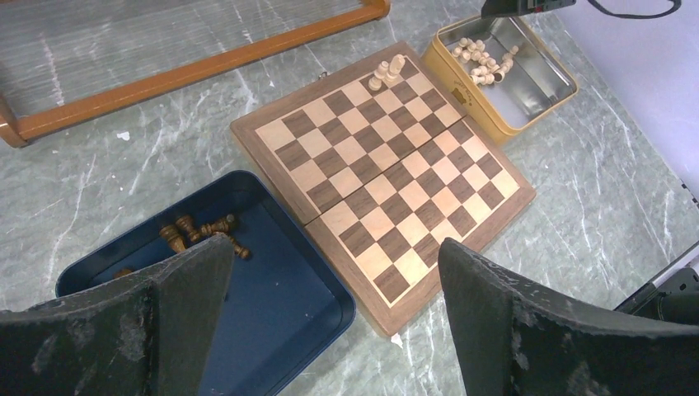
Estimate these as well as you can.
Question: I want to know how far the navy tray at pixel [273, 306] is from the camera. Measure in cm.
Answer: ~35.8 cm.

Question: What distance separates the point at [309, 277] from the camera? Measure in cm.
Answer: ~37.7 cm.

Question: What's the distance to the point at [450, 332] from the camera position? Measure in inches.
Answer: ~15.9 in.

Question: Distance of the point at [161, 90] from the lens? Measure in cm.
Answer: ~40.6 cm.

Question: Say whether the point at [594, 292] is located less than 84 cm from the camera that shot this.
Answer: Yep.

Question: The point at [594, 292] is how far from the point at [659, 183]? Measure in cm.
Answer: ~27.4 cm.

